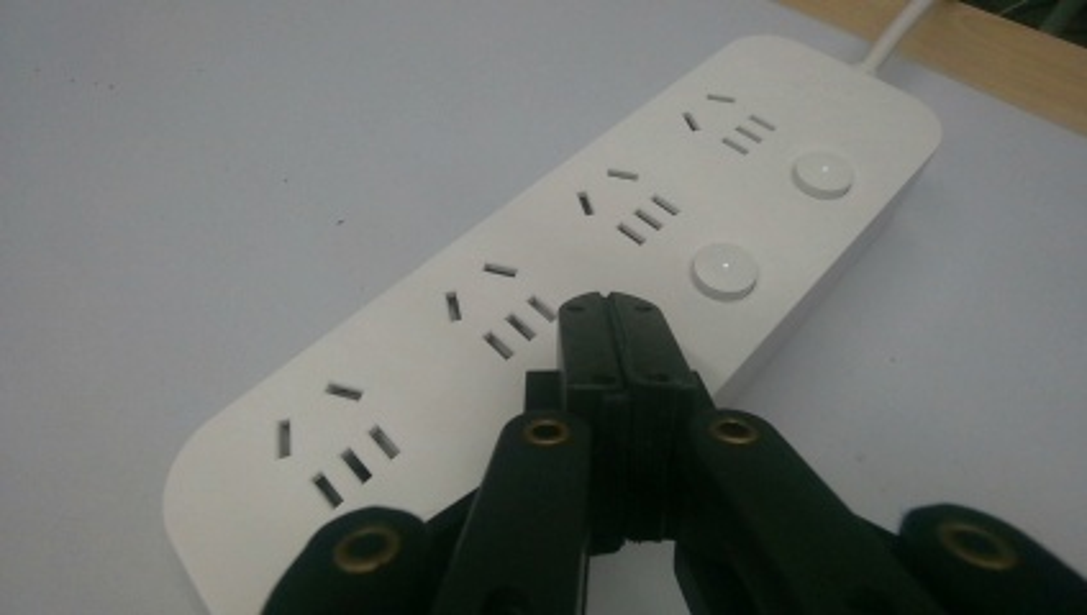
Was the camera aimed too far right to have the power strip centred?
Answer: no
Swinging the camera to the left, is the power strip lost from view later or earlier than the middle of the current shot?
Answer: earlier
